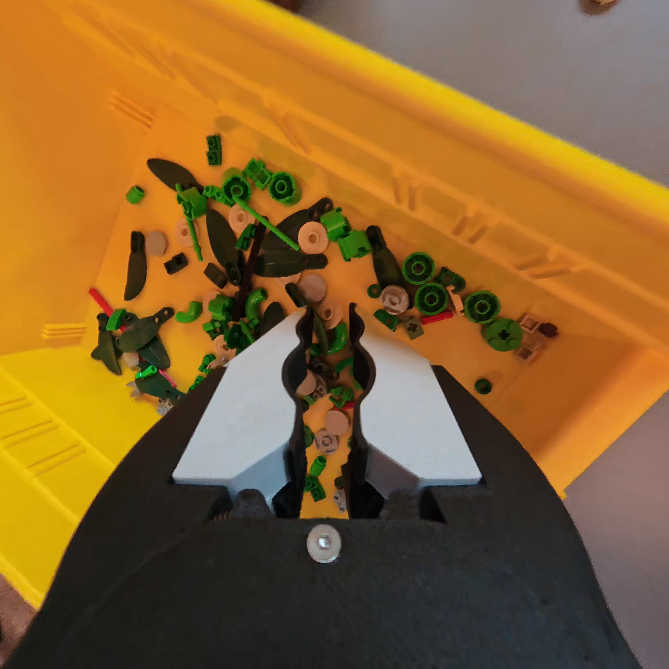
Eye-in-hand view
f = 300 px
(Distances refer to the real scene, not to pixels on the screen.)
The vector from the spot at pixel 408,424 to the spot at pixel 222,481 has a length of 4.5 cm.
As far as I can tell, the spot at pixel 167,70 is 12.1 cm from the camera.
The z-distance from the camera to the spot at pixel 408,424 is 7.6 cm.
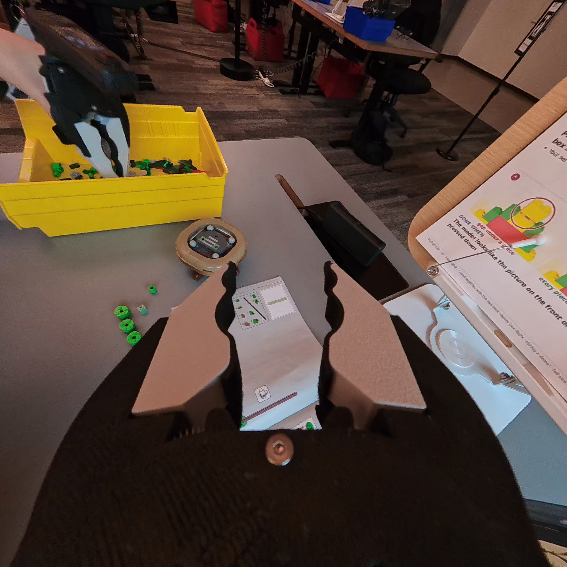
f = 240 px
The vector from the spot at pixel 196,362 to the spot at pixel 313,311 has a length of 32.0 cm.
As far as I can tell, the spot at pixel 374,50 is 156.4 cm from the camera.
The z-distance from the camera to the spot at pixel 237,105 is 226.1 cm.
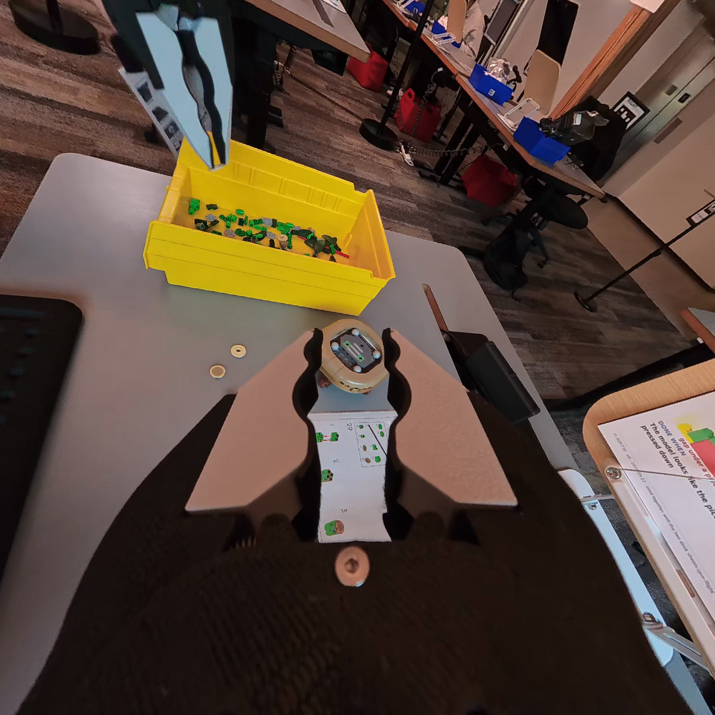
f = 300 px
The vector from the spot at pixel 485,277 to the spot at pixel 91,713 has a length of 253.0 cm.
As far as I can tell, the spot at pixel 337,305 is 45.1 cm from the camera.
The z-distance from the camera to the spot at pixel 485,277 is 226.7 cm.
